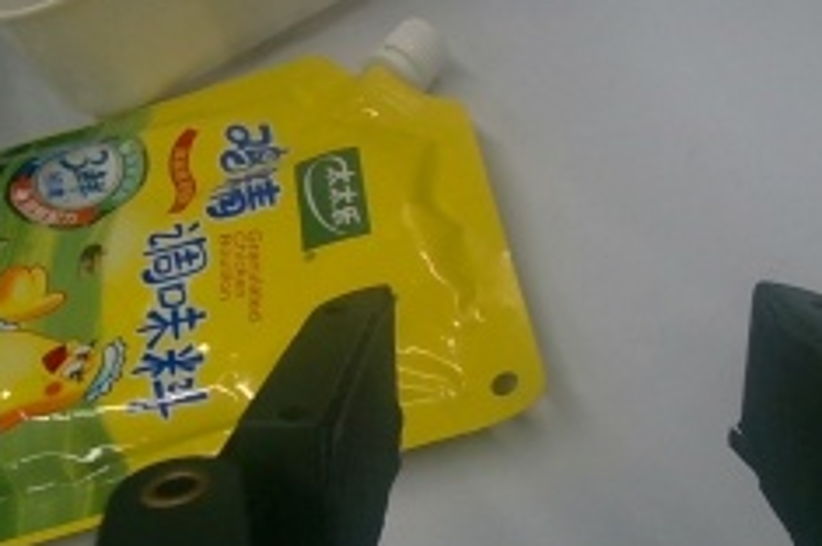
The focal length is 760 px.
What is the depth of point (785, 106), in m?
0.230
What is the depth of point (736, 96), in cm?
23.5
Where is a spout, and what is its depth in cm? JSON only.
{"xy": [407, 40], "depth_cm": 24.1}
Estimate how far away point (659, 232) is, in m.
0.212
